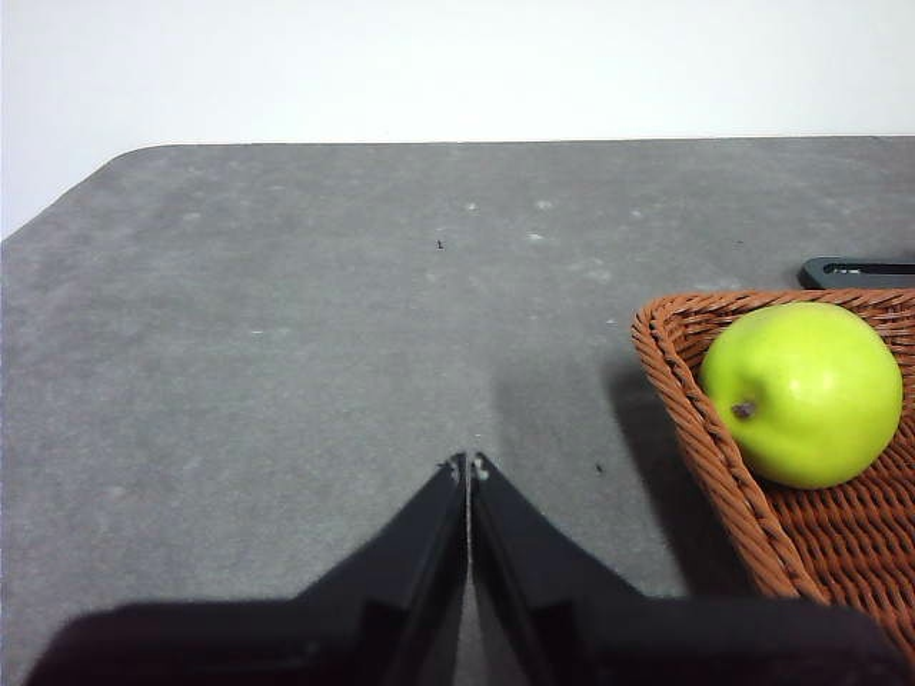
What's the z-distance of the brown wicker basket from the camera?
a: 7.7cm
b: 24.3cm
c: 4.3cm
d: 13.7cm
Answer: b
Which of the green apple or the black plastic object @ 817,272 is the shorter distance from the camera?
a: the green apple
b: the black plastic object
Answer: a
